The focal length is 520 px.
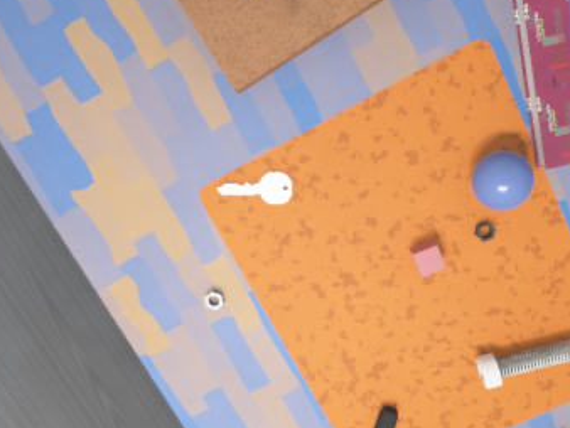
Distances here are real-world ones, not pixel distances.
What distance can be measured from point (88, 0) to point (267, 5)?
12.6 centimetres

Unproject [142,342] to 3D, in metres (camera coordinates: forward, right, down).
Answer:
(0.417, -0.112, 0.103)

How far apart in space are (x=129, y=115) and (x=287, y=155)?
11.6 cm

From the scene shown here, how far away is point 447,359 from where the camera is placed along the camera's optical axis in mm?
394

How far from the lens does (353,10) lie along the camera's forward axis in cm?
33.8

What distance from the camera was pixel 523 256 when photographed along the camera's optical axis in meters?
0.37

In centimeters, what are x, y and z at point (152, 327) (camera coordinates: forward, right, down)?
(41.4, -10.3, 9.0)

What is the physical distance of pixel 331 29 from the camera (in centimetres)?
34.3

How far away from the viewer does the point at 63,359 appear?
2.475 ft

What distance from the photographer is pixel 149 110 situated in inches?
15.08

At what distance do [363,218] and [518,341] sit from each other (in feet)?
0.51

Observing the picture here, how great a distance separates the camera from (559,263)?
14.66 inches

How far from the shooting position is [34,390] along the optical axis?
68.0 centimetres

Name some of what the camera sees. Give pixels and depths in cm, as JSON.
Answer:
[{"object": "block", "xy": [427, 258], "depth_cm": 36.3}, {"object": "ball", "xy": [503, 181], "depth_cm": 32.7}, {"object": "key", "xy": [265, 187], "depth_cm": 38.1}, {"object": "nut", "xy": [484, 224], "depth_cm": 36.6}]
